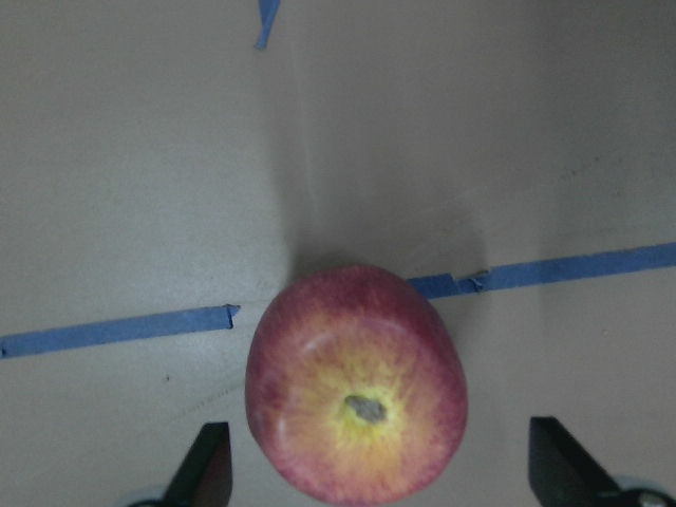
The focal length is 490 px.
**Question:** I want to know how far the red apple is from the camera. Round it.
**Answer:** 5in

